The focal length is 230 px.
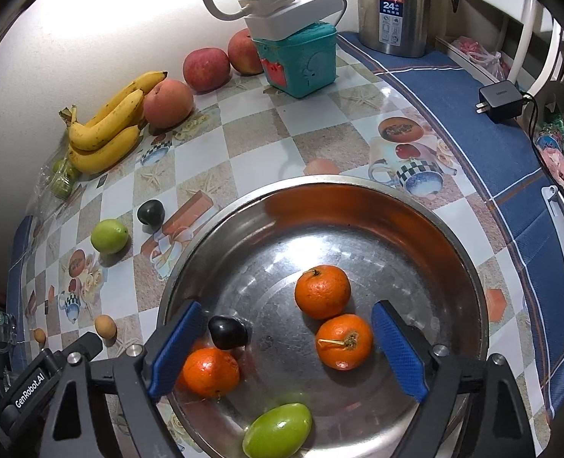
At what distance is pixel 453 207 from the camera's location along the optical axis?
16.9cm

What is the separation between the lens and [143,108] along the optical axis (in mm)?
253

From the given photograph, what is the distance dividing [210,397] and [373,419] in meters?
0.122

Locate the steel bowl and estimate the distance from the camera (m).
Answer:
[362, 185], 0.157 m

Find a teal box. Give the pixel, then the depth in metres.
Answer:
[299, 65], 0.211 metres

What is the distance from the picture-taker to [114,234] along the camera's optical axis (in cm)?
19.8

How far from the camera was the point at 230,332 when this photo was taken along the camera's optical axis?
0.150m

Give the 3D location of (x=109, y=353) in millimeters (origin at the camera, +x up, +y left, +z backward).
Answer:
(-134, 192, -177)

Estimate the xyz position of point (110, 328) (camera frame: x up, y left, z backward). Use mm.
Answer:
(-100, 177, -175)

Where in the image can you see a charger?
(500,101)

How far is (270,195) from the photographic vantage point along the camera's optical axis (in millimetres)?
170

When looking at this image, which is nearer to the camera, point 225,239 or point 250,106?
point 225,239

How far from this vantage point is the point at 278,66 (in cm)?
21.8

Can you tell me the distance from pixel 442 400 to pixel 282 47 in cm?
28.3

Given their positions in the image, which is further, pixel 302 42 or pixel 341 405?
pixel 302 42

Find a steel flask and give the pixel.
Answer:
(394, 13)

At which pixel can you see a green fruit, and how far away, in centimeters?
[276,437], 10.3 centimeters

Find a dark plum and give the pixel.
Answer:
[227, 331]

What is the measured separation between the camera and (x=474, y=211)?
162 millimetres

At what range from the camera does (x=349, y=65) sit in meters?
0.274

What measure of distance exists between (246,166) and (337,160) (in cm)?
8.8

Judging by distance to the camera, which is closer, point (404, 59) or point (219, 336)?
point (219, 336)

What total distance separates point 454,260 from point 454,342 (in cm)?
6.1
